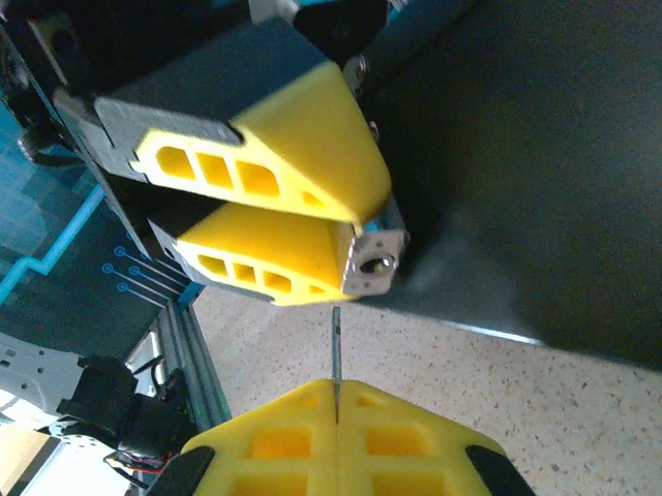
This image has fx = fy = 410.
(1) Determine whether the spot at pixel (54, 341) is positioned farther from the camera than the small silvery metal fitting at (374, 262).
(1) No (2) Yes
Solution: 2
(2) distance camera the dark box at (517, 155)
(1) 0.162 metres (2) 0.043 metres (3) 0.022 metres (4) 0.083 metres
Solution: 4
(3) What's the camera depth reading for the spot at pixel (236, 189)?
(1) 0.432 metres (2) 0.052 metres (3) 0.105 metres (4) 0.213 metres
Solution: 3
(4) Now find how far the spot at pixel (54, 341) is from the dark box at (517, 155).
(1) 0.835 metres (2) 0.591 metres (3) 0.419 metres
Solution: 1
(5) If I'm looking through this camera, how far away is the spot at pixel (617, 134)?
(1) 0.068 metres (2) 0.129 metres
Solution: 1
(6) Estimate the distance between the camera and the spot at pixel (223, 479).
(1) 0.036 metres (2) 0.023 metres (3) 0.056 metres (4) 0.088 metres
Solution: 3
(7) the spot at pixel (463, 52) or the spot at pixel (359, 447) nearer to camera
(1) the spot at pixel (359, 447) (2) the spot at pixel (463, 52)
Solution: 1
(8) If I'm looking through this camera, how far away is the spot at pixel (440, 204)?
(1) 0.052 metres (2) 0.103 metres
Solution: 2
